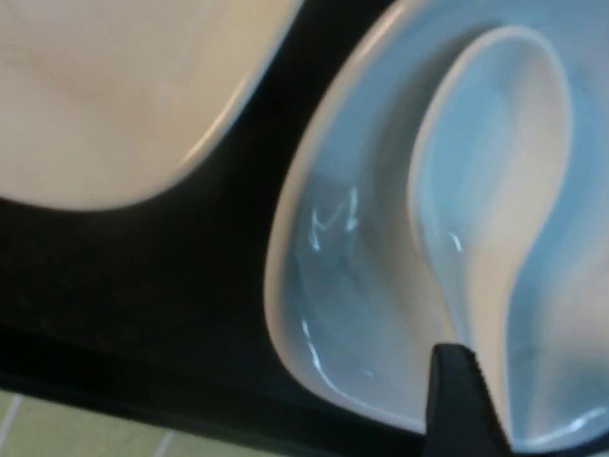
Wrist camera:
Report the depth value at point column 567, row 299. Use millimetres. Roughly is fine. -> Its depth is about 177 mm.
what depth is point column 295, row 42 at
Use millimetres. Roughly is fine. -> Approximately 141 mm.
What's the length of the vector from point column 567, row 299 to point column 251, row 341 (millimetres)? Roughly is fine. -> Around 100 mm, point to point.
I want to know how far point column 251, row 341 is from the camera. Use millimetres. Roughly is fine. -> About 177 mm.
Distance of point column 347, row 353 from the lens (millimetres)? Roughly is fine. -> Somewhere near 165 mm.
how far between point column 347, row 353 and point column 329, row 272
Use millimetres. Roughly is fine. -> 25 mm or so.
